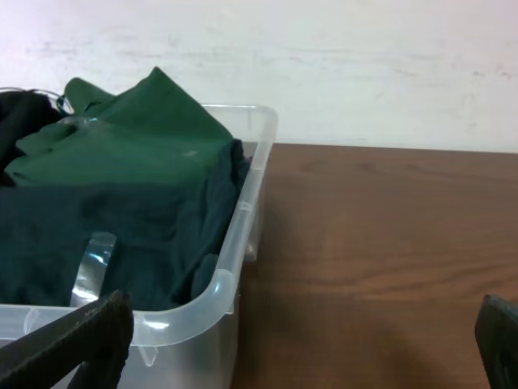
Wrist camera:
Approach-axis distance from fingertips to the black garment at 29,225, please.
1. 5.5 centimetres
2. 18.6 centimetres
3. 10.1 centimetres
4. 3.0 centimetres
3.
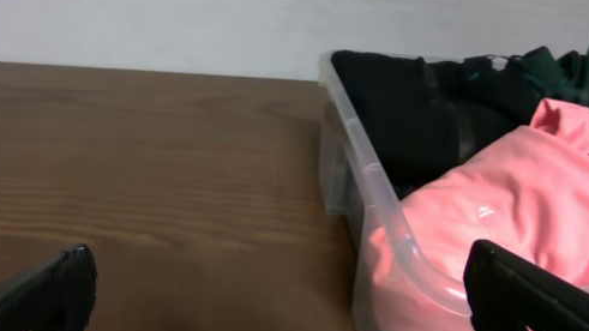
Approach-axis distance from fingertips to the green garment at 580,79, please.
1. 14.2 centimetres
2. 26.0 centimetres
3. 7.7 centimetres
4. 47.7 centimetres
2.
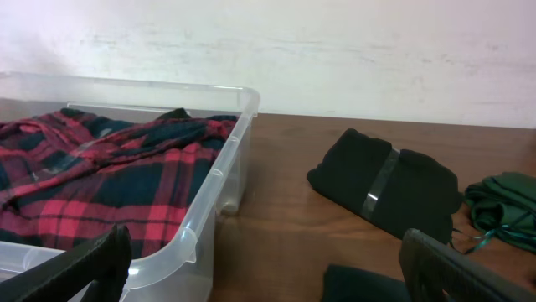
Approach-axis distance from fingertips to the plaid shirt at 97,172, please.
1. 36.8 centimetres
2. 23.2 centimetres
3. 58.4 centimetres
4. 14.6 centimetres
4.
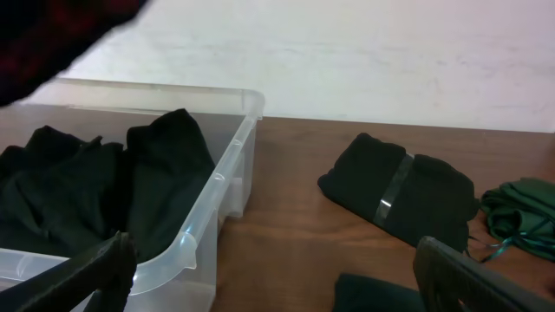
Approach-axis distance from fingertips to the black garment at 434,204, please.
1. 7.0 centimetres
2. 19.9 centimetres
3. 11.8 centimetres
2.
